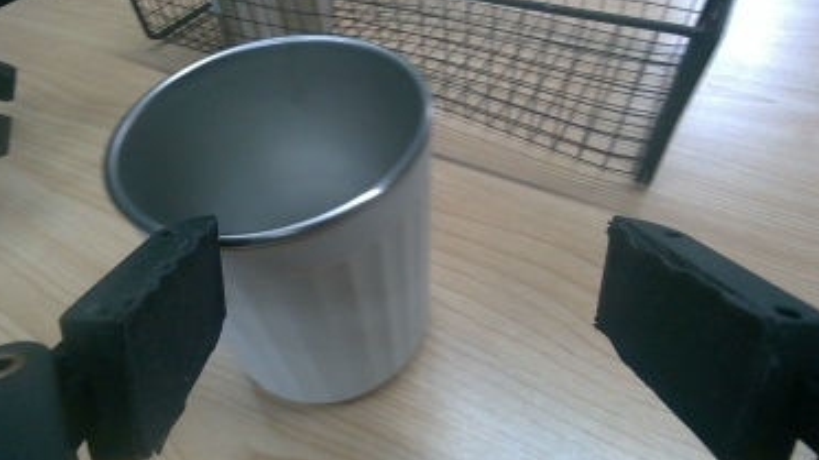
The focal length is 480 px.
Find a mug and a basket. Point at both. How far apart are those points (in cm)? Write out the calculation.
Mug: at (274, 141), depth: about 17.4 cm
Basket: at (560, 40), depth: about 32.4 cm
Offset across the image: about 18.8 cm
Depth offset = 32.4 - 17.4 = 15.0 cm
Total distance = sqrt(offset across the image^2 + depth offset^2) = sqrt(18.8^2 + 15.0^2) = 24.1 cm
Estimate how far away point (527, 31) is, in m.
0.335
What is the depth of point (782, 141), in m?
0.240
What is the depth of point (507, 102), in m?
0.285
